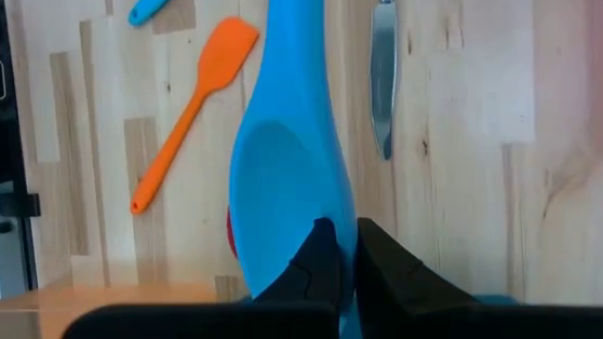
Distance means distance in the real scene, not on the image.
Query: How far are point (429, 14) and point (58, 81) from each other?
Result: Approximately 14.3 inches.
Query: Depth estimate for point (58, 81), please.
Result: Around 14.5 inches.
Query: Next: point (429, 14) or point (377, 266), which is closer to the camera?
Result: Point (377, 266) is nearer.
